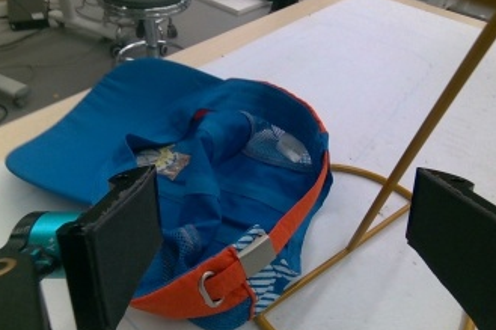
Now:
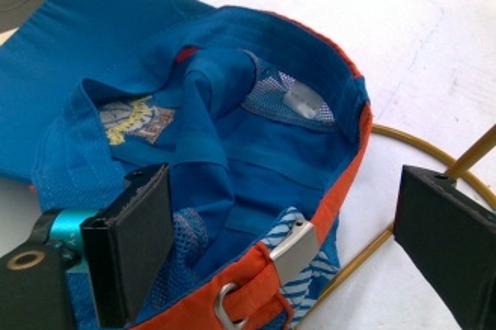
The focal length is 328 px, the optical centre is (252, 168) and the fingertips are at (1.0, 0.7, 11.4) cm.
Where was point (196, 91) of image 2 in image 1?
[201, 143]
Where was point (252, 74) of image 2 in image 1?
[248, 129]
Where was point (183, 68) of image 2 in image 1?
[197, 125]
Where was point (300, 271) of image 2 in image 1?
[262, 270]
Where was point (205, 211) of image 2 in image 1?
[200, 227]
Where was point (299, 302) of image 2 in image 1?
[261, 292]
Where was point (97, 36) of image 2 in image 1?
[138, 101]
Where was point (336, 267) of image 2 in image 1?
[296, 272]
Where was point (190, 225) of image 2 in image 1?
[189, 235]
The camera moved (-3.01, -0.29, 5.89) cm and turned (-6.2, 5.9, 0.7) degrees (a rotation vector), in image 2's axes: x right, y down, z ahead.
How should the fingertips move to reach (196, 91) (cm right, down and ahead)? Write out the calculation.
Same point in image 1: (201, 143)
Lens distortion: small
Corrected for the turn = (201, 143) rotated by (6.2, -5.9, -0.7) degrees = (164, 107)
Shift in x = 164 - 196 = -32 px
Pixels from centre = 164 - 252 = -88 px
Depth = (focal length * move right - pixels from centre * move ahead) / shift = (328 * (-3.01) - (-88) * 5.89) / (-32) = (-987.28 - (-518.32)) / (-32) = -468.96 / (-32) = 14.7 cm
Right of the camera = (x - centre x) * depth / focal length = (196 - 252) * 14.7 / 328 = -2.5 cm
Down from the camera = (y - centre y) * depth / focal length = (91 - 168) * 14.7 / 328 = -3.5 cm
From the fingertips = (right, down, depth) - fingertips = (-2.5, -3.5, 14.7) - (1.0, 0.7, 11.4) = (-3.5, -4.2, 3.3) cm
Would closing now pinch that exact spot? no
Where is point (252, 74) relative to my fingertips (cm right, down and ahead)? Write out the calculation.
Same point in image 1: (248, 129)
Lens distortion: small
Corrected for the turn = (248, 129) rotated by (6.2, -5.9, -0.7) degrees = (213, 92)
Shift in x = 213 - 252 = -39 px
Pixels from centre = 213 - 252 = -39 px
Depth = (focal length * move right - pixels from centre * move ahead) / shift = (328 * (-3.01) - (-39) * 5.89) / (-39) = (-987.28 - (-229.71)) / (-39) = -757.57 / (-39) = 19.4 cm
Right of the camera = (x - centre x) * depth / focal length = (252 - 252) * 19.4 / 328 = 0.0 cm
Down from the camera = (y - centre y) * depth / focal length = (74 - 168) * 19.4 / 328 = -5.6 cm
From the fingertips = (right, down, depth) - fingertips = (0.0, -5.6, 19.4) - (1.0, 0.7, 11.4) = (-1.0, -6.3, 8.0) cm
Would closing now pinch that exact spot? no
